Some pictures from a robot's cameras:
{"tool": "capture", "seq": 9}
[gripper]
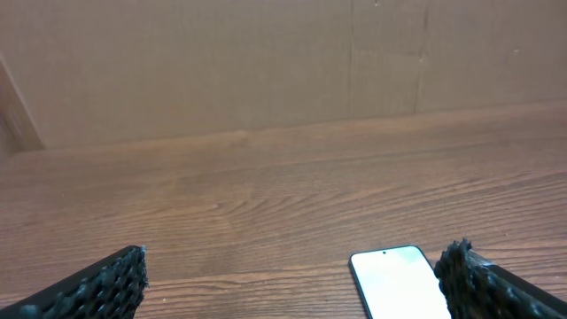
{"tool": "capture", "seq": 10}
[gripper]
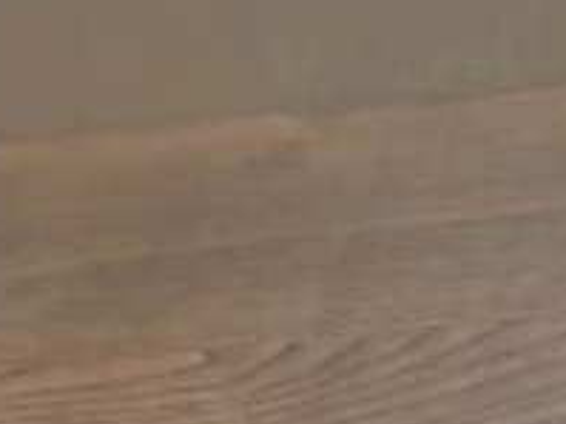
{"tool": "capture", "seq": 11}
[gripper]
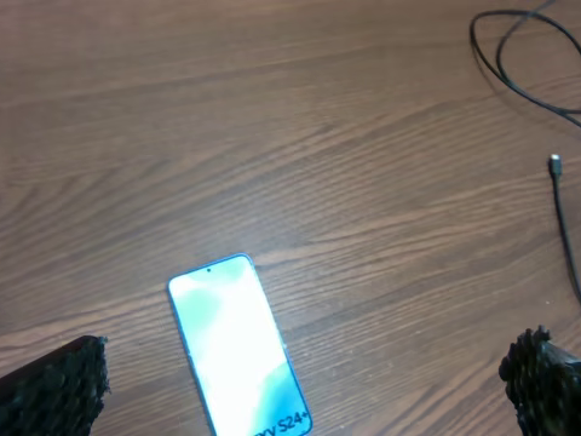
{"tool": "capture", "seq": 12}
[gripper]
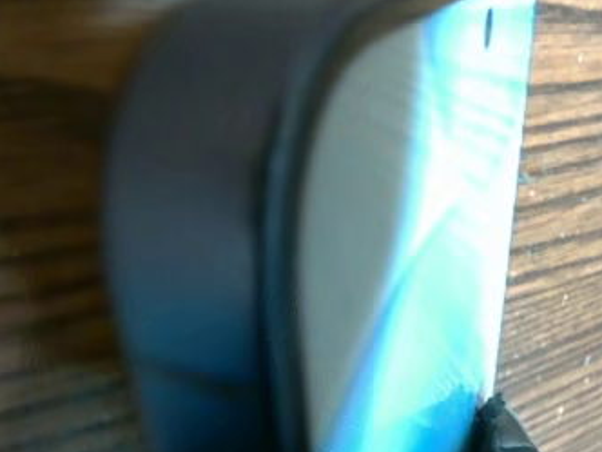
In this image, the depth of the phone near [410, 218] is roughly 0.074 meters.
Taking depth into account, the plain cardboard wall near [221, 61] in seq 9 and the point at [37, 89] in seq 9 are 0.372 meters apart.
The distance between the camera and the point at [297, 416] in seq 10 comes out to 0.366 meters.
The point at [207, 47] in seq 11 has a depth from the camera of 0.446 meters.
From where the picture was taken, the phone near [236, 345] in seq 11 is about 0.328 meters away.
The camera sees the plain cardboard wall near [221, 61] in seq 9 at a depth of 0.560 meters.
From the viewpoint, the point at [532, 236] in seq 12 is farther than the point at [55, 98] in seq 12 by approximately 0.039 meters.
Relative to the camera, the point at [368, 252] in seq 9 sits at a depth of 0.301 meters.
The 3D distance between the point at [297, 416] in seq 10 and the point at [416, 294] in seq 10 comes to 0.091 meters.
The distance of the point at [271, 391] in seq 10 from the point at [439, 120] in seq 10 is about 0.259 meters.
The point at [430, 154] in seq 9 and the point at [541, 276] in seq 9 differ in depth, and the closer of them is the point at [541, 276] in seq 9.
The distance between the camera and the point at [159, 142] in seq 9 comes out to 0.603 meters.
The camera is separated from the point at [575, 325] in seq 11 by 0.410 meters.
